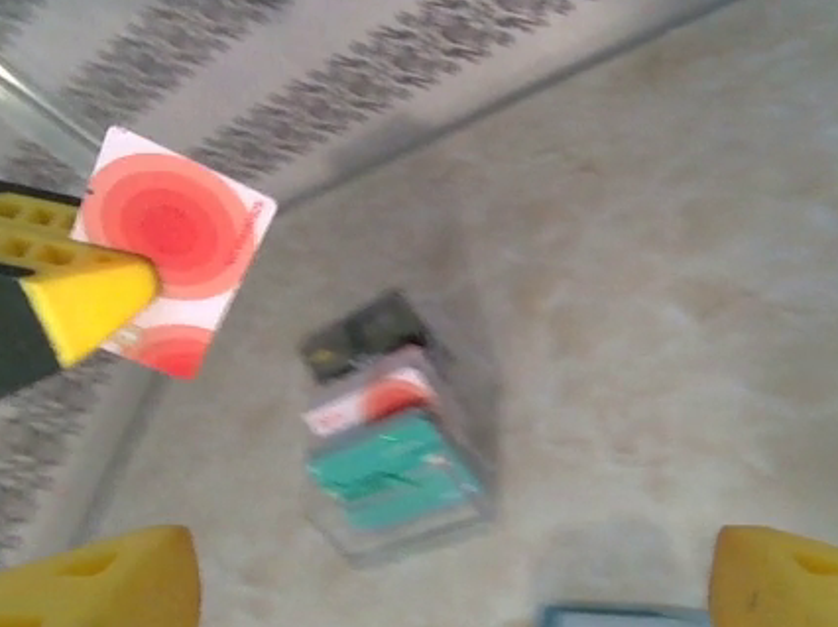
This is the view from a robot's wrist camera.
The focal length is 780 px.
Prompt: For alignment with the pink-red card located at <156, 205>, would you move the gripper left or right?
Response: left

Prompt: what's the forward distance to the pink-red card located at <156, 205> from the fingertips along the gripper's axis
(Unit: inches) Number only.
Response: 6.2

